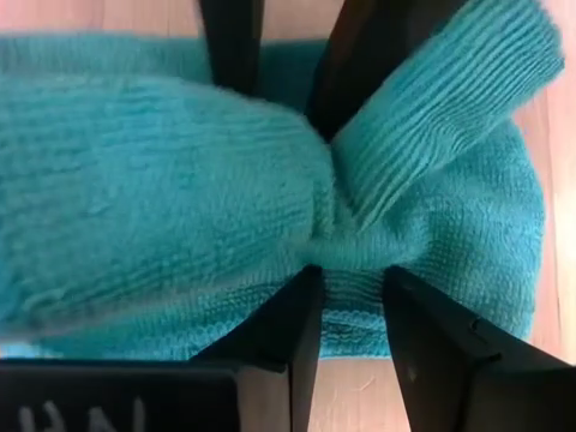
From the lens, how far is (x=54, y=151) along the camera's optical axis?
7.4cm

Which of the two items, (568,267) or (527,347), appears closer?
(527,347)

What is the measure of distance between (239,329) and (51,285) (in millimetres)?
37

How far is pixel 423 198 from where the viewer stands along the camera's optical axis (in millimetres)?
98

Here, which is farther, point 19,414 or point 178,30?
point 178,30

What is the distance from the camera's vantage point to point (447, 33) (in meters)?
0.08

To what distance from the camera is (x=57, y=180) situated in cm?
7.4

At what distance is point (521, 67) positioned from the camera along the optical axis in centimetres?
8.9

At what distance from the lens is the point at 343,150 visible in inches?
3.75

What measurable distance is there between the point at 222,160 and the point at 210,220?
0.01 meters

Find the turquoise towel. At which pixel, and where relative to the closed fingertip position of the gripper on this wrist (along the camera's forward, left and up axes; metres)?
(337,245), offset (-0.011, 0.006, 0.013)

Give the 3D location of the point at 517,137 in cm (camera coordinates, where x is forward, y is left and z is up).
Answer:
(10.5, -6.5, 2.2)

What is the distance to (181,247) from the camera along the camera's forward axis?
0.08m

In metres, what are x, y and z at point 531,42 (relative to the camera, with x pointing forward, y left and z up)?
(0.087, -0.057, 0.041)

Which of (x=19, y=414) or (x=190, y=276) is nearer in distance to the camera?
(x=19, y=414)

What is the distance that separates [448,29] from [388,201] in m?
0.04

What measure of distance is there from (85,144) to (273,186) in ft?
0.12

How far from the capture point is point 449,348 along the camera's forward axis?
0.06 metres
